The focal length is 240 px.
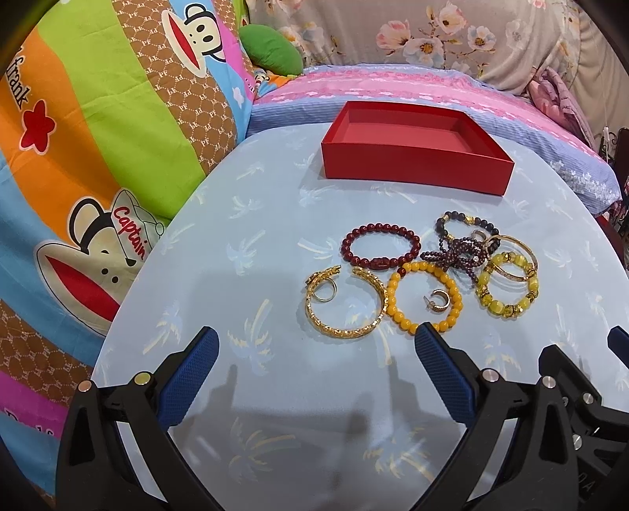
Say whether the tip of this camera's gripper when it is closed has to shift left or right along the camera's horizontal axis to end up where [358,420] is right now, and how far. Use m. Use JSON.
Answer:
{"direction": "right", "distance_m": 0.026}

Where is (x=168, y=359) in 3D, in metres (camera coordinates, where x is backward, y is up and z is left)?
(-0.077, -0.041, 0.058)

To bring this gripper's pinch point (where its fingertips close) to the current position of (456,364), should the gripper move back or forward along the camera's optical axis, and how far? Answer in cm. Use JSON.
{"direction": "back", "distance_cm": 5.9}

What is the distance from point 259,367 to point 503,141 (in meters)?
0.59

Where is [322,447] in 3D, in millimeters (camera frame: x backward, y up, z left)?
(-108, -113, -5)

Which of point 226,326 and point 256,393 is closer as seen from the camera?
point 256,393

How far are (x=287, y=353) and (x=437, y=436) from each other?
115mm

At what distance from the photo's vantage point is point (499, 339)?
13.2 centimetres

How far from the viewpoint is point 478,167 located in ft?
0.72

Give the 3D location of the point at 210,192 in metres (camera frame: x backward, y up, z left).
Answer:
(-0.313, 0.090, 0.148)

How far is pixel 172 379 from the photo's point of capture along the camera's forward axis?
0.07 metres

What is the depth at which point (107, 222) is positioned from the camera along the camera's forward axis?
8.92 inches

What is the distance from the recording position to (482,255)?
175 mm

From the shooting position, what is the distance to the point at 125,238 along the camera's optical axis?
0.830 ft

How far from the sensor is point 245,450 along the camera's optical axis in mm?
109

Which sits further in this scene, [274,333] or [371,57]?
[371,57]

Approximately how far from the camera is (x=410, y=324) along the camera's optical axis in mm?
152

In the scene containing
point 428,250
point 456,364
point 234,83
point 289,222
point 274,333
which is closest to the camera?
point 456,364

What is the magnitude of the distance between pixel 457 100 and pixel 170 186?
70.8 centimetres

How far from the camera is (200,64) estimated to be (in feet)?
1.02

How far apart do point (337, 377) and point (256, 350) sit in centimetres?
5.9

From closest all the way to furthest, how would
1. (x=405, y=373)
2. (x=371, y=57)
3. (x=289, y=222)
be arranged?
(x=405, y=373), (x=289, y=222), (x=371, y=57)

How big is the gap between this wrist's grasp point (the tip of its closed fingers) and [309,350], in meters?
0.04

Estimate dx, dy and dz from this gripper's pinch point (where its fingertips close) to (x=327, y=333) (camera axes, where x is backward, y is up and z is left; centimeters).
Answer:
(-3.0, -1.9, -0.9)

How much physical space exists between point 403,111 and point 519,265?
0.36 meters

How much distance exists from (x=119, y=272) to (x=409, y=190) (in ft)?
1.20

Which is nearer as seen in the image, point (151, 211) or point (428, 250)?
point (428, 250)
